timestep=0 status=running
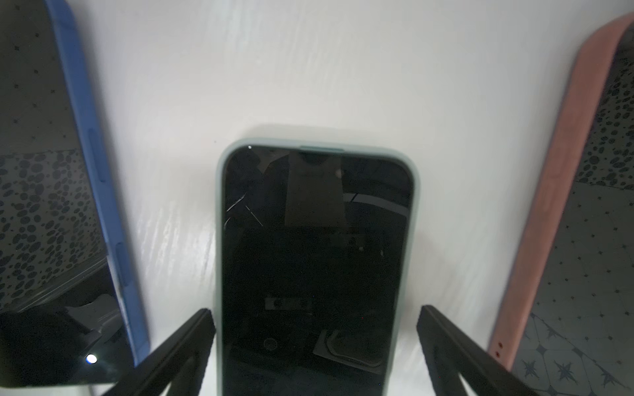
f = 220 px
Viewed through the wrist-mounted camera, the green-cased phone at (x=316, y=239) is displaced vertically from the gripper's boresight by three centimetres up.
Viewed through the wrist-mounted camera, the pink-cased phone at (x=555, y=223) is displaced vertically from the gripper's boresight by four centimetres up.
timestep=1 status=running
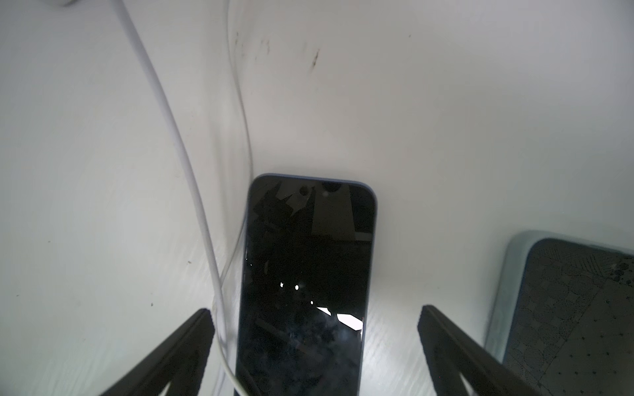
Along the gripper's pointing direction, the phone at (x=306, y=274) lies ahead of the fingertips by three centimetres.
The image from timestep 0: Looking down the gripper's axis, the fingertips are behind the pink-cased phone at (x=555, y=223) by one centimetre.
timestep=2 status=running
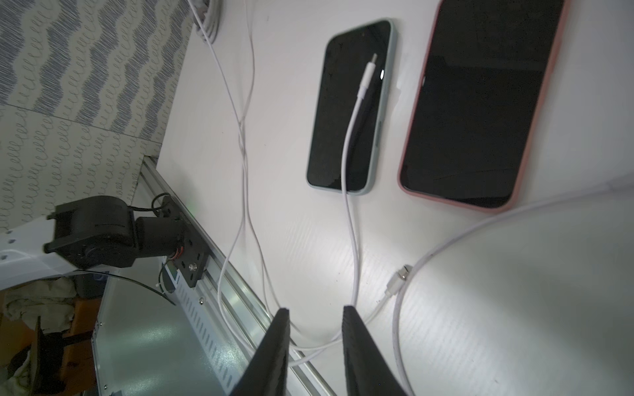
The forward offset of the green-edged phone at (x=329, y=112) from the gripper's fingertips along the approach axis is eighteen centimetres.
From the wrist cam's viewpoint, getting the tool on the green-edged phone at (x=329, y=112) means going up.
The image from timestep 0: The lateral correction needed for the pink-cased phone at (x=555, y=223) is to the right.
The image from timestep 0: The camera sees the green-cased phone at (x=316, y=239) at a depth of nine centimetres.
